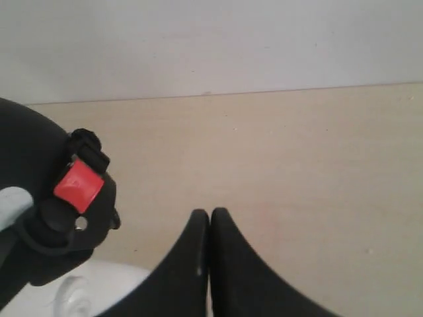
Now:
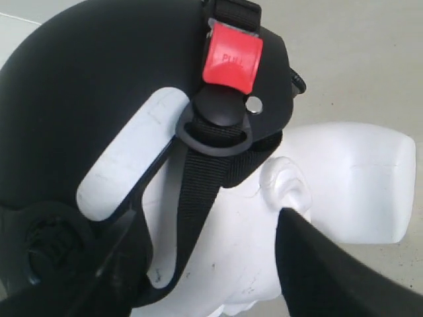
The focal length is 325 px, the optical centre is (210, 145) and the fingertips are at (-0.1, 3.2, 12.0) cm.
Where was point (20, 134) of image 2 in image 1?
out of view
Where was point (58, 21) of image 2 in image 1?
out of view
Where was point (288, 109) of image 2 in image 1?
[103, 235]
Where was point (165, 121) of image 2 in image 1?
[7, 212]
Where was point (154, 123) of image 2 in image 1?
out of view
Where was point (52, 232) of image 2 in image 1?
out of view
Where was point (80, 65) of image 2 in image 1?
out of view
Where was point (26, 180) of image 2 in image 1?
out of view
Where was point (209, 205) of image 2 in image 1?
[12, 295]
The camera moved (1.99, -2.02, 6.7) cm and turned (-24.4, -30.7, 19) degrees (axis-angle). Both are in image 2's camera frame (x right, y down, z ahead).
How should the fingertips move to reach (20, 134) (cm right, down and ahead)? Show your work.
Match in image 1: out of view, so can't triangulate
Depth by eye ≈ 15.8 cm
Right of the camera = (x - centre x) × depth / focal length = (20 - 210) × 15.8 / 325 = -9.2 cm
Down from the camera = (y - centre y) × depth / focal length = (134 - 145) × 15.8 / 325 = -0.5 cm
Offset = (right, down, depth) - fingertips = (-9.2, -0.5, 15.8) - (-0.1, 3.2, 12.0) = (-9.1, -3.7, 3.8) cm
If I closed now, would that point be between the fingertips? no
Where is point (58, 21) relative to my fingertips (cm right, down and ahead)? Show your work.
Match in image 1: out of view, so can't triangulate
Depth by eye ≈ 17.6 cm
Right of the camera ≈ -8.1 cm
Down from the camera ≈ -6.6 cm
Offset = (right, down, depth) - fingertips = (-8.1, -6.6, 17.6) - (-0.1, 3.2, 12.0) = (-8.0, -9.8, 5.6) cm
If I closed now, would that point be between the fingertips? no
